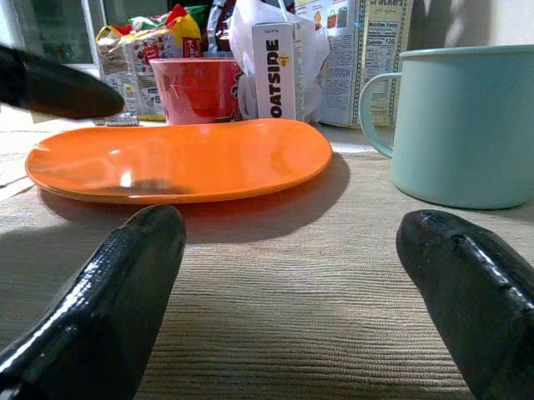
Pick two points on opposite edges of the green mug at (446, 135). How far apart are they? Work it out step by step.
Physical span ~ 8.1 cm
Opposite edges: (446, 48), (446, 206)
Apparent span = 206 - 48 = 158 px
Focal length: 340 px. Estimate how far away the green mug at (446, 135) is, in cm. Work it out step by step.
Depth = focal length * physical span / apparent span = 340 * 8.1 / 158 = 17.4 cm
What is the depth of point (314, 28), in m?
0.372
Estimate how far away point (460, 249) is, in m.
0.073
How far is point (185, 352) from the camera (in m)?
0.093
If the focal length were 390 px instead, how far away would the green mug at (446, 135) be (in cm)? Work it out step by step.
Depth = focal length * physical span / apparent span = 390 * 8.1 / 158 = 20.0 cm
